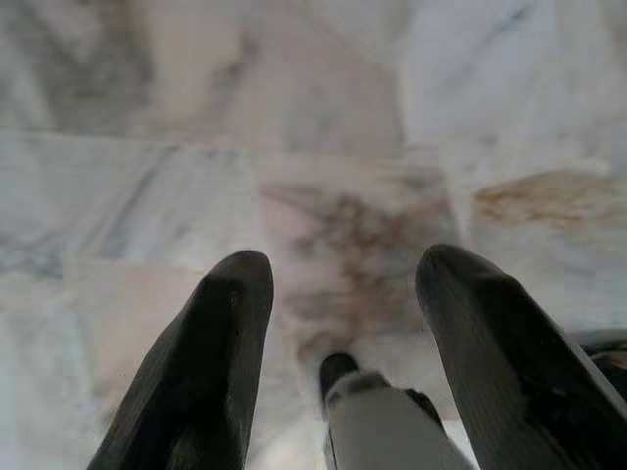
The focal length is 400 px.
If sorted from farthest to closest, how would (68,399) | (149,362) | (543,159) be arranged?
(543,159) > (68,399) > (149,362)

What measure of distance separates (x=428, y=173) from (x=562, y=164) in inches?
11.58

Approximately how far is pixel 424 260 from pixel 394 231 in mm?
580

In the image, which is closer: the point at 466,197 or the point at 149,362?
the point at 149,362

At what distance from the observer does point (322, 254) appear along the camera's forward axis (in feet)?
2.180

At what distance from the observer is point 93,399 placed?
0.620m

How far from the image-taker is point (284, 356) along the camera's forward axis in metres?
0.643

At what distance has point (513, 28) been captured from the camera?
822 millimetres

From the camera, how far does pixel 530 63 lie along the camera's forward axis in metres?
0.817

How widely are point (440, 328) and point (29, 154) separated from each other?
0.915 meters

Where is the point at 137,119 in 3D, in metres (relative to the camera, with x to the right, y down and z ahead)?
(-0.348, -0.225, 0.768)

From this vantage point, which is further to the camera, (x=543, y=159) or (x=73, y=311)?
(x=543, y=159)

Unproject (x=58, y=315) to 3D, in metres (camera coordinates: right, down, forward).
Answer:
(-0.407, 0.124, 0.624)

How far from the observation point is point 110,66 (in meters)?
0.816

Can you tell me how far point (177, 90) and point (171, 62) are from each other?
72mm

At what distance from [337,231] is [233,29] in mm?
483

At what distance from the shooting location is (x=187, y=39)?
81.2 centimetres

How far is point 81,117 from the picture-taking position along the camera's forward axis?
79.2 centimetres

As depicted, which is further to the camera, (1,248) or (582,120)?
(582,120)

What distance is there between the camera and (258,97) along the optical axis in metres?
0.766

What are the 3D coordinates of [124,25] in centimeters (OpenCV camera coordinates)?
(-40.2, -43.8, 82.5)

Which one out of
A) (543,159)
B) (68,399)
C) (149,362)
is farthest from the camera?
(543,159)

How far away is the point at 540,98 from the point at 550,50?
11.1 cm
